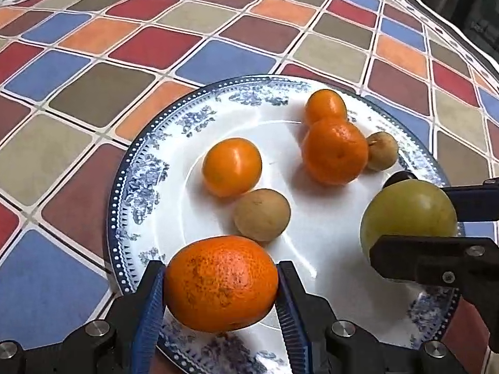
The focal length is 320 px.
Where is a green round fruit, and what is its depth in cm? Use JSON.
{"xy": [407, 212], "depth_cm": 12.1}
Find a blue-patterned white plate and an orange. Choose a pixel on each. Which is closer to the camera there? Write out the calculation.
Blue-patterned white plate: pixel (167, 126), depth ≈ 19.8 cm
Orange: pixel (220, 282), depth ≈ 9.4 cm
Comparison: 9.4 < 19.8
Answer: orange
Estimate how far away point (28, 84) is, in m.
0.243
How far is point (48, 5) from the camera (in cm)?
34.7
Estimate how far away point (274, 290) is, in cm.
10.4
